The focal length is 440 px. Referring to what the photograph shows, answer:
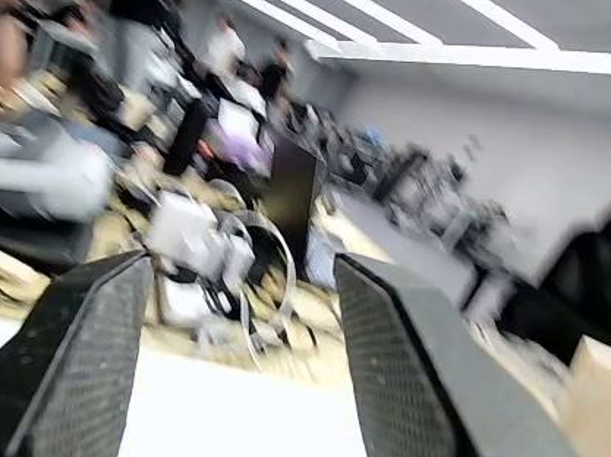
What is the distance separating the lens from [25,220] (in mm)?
486

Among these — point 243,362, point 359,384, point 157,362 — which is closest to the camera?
point 359,384

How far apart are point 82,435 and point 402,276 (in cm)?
5.8

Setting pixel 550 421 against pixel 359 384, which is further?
pixel 359 384

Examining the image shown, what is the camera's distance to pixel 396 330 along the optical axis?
0.228ft

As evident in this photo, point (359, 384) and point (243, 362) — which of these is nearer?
point (359, 384)

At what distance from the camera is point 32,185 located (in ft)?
1.476

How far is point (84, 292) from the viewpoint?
0.067m

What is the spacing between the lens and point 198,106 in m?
1.053

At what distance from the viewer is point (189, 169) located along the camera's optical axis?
1103 mm

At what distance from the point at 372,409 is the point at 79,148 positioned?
1.790 feet

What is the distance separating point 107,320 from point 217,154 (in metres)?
1.145

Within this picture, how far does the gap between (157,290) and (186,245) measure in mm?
69

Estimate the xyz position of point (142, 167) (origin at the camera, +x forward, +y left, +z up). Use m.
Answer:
(1.027, 0.389, 0.147)

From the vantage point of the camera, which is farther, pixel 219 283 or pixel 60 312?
pixel 219 283

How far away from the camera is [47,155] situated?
0.471m

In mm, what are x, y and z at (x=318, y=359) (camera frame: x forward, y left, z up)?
(585, -16, -174)

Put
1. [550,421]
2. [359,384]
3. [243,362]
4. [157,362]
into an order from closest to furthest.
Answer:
[550,421] → [359,384] → [157,362] → [243,362]

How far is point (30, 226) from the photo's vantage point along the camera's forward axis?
0.481 meters

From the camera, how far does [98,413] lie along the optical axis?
0.065m

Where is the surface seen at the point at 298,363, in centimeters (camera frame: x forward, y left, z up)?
(55.3, 1.0, -17.1)

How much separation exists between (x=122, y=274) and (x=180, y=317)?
0.420m

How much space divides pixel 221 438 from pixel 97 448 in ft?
1.091
